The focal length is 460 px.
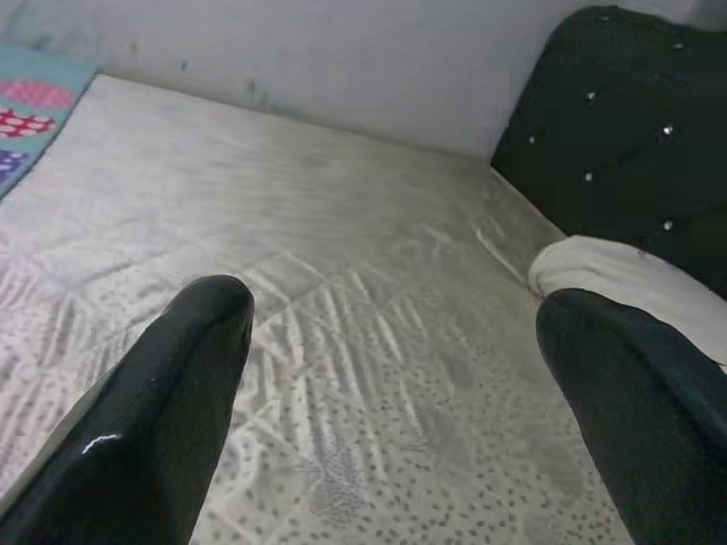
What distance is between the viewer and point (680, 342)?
7.5 centimetres

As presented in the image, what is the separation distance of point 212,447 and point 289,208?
0.88 meters

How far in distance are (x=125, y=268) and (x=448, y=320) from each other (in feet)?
1.69

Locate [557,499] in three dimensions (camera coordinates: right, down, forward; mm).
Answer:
(233, 280, 565)

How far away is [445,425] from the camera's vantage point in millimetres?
603

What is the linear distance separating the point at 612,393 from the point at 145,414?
0.07m

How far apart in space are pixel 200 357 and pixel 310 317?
2.037ft

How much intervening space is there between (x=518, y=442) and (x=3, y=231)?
0.76m

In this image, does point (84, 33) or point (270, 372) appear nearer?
point (270, 372)

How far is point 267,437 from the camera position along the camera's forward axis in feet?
1.66

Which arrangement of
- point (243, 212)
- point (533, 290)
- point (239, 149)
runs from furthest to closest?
1. point (239, 149)
2. point (533, 290)
3. point (243, 212)

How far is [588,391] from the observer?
86 millimetres

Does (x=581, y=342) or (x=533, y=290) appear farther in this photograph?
(x=533, y=290)

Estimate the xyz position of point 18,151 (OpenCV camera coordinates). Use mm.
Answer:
(-605, -209, 792)

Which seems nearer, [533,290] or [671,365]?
[671,365]

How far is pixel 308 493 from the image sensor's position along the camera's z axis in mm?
469

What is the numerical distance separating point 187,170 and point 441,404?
0.68 metres

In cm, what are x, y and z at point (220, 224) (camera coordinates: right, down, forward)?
(-26.1, -8.5, 81.5)

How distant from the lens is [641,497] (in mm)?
72

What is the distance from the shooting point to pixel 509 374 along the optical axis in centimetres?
73.9

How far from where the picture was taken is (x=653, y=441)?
6.9 cm

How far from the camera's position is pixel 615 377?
0.08 metres

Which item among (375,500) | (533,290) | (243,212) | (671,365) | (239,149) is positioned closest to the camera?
(671,365)
